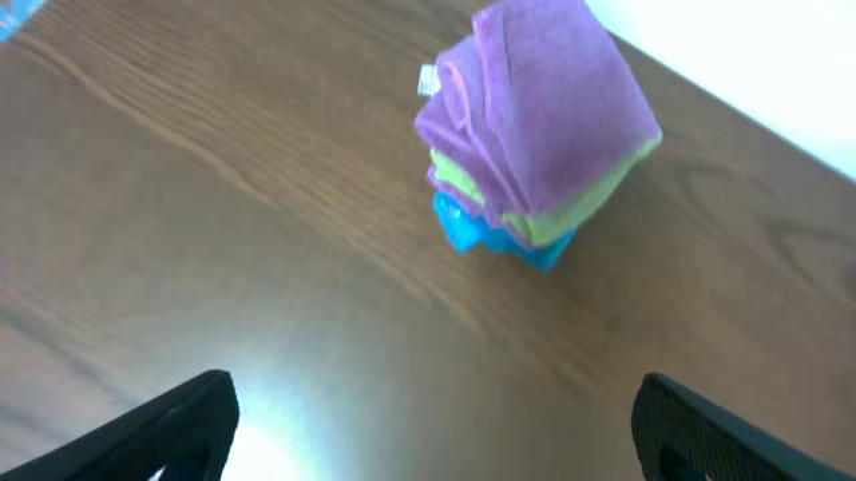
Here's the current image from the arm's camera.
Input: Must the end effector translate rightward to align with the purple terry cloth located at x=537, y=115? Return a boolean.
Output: true
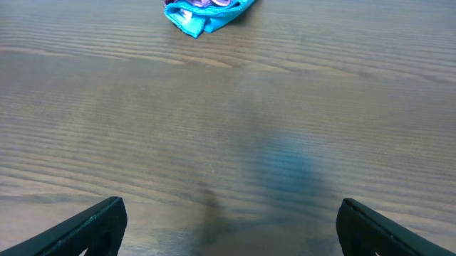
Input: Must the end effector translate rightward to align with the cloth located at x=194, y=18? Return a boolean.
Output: false
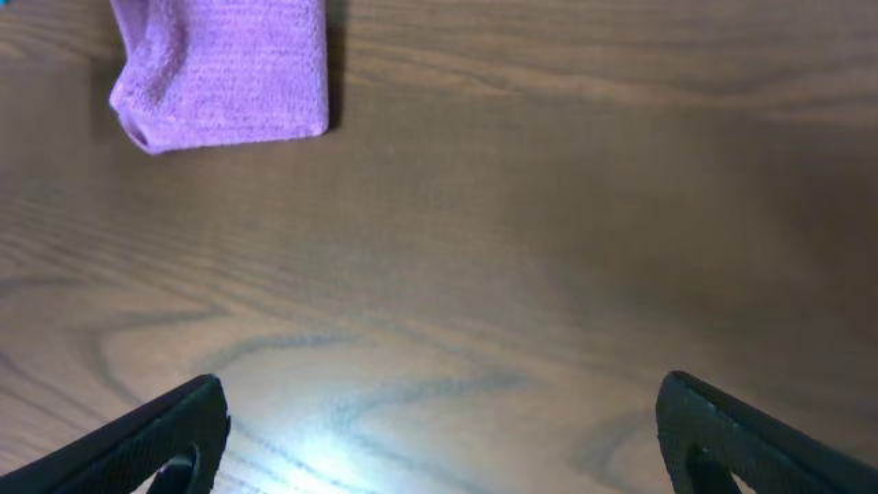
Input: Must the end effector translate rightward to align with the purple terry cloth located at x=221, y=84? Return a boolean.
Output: false
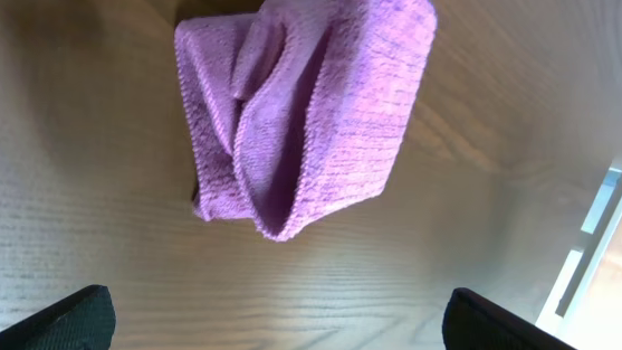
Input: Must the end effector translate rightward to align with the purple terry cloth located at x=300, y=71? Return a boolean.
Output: true
